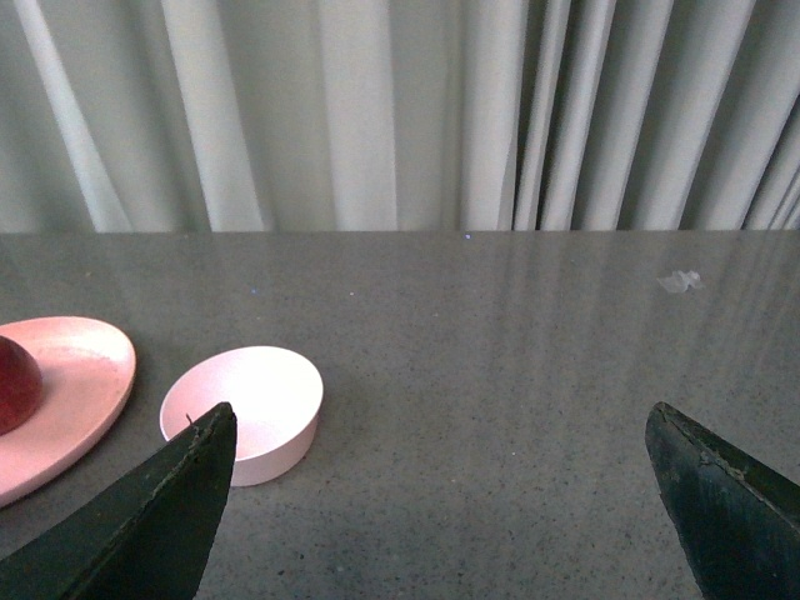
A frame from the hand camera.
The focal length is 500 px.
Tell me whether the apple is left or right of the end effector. left
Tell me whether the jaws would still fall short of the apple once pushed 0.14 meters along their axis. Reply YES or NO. YES
